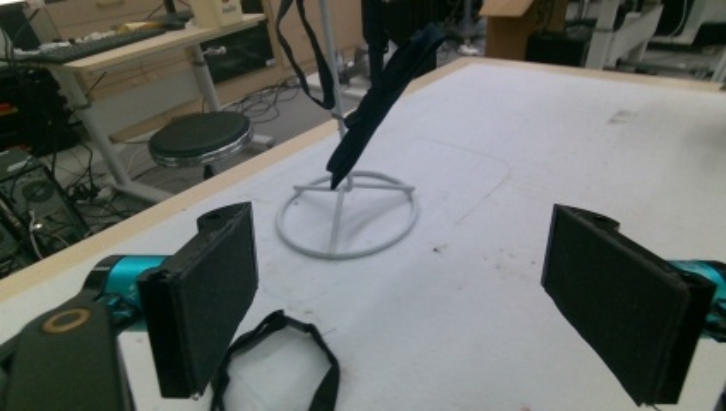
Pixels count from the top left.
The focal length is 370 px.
How far is point [238, 362] from where the picture was taken, in millimetres? Answer in a sentence.
Judging by eye, point [238, 362] is 234 millimetres from the camera.
Estimate depth: point [372, 266]. Report lengths in millimetres. Answer in a sentence.
The camera is separated from point [372, 266] by 293 millimetres.
Are the camera and point [665, 95] more than 300 millimetres apart? Return a boolean.
true
Quick check: how far is point [321, 314] from point [45, 100], in millimetres? Answer in a sentence.
A straight line from point [321, 314] to point [45, 100] would be 2507 millimetres long.
How far away does point [297, 175] sit from the point where this was shot, in millimetres? Answer in a sentence.
Along the camera's viewing axis, point [297, 175] is 422 millimetres out.
